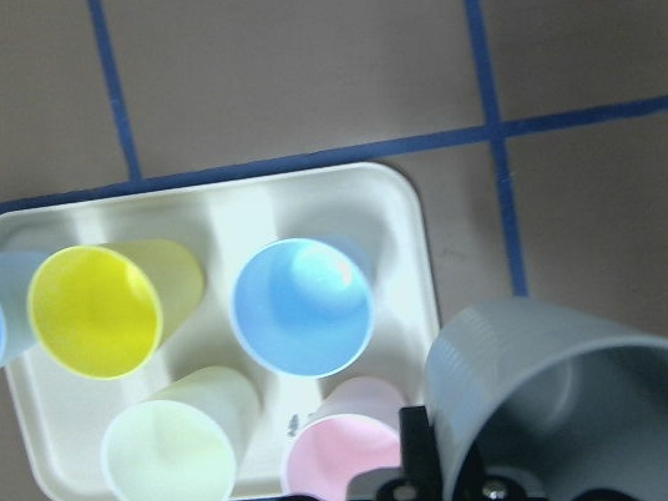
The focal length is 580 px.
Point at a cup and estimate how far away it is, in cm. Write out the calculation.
Position in the image: (106, 302)
Edge pixels: (111, 244), (123, 374)
Apparent span = √((123 − 111)² + (374 − 244)²) = 131 px
Real span ≈ 7.2 cm
Depth = focal length × real span / apparent span = 580 × 7.2 / 131 = 31.9 cm
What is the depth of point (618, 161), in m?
0.36
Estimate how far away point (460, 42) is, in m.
0.36
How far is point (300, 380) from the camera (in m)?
0.39
